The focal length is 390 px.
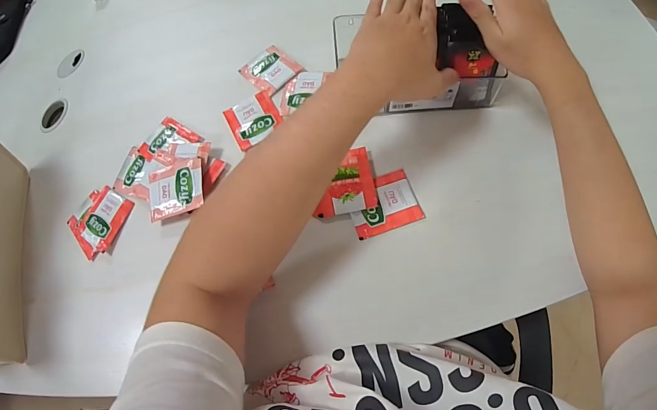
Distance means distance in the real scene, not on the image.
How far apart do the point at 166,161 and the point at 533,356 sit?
0.557 meters

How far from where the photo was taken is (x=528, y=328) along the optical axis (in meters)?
0.473

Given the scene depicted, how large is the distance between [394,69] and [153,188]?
30.9cm

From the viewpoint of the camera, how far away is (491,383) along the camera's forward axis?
10.81 inches

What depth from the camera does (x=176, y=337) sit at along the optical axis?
0.834 feet

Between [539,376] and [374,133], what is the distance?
1.353ft

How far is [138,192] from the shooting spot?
44.8 centimetres

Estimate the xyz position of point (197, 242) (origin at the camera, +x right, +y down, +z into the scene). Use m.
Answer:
(-0.108, 0.030, 0.304)

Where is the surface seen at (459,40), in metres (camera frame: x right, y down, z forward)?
(0.144, -0.191, 0.401)

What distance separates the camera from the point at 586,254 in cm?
32.4

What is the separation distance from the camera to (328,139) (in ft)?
1.034

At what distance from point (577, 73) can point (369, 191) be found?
0.836ft

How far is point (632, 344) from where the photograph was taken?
9.21 inches

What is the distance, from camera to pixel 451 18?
0.406 metres

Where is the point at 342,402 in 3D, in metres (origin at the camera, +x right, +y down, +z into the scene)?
(0.004, 0.164, 0.294)

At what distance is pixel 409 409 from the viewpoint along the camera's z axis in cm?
28.4
